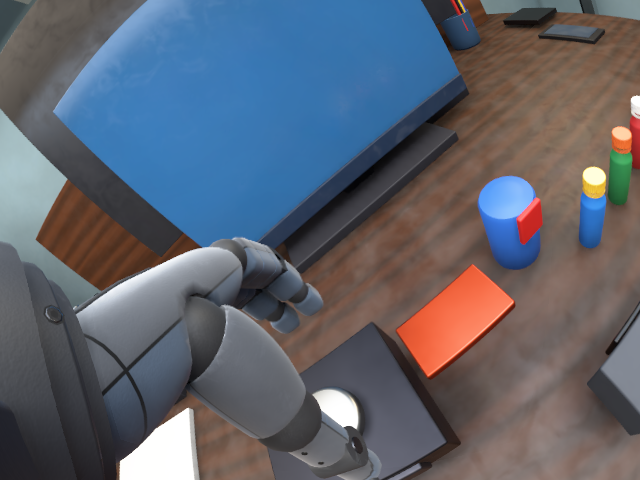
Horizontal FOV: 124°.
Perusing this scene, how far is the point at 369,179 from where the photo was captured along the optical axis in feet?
1.567

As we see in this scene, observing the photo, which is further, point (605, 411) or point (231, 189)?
point (231, 189)

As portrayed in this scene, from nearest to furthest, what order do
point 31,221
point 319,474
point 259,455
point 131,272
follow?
point 319,474
point 259,455
point 131,272
point 31,221

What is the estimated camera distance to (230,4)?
0.881 feet

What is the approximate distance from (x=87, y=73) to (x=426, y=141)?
20.13 inches

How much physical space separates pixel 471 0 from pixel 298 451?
1.123 m

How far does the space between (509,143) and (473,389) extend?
337mm

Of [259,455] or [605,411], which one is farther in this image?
[259,455]

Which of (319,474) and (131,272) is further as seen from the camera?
(131,272)

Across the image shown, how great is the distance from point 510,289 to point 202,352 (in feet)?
0.926

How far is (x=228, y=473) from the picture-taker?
0.289 m

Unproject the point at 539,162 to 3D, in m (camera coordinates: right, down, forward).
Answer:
(0.285, -0.101, 0.300)

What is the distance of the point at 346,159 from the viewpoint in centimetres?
42.3

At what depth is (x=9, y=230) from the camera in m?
0.997

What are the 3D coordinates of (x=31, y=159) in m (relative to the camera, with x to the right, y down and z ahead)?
(-1.420, -0.396, 0.915)

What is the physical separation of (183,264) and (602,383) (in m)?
0.233

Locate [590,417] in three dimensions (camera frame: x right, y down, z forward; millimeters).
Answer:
(209, 137, 128)

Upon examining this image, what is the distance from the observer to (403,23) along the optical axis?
0.337m

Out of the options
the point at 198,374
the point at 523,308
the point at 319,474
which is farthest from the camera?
the point at 523,308

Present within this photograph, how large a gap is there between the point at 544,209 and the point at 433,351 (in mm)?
232

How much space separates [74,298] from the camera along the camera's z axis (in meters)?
1.332

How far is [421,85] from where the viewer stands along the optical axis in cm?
39.5

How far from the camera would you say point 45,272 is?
1.192m
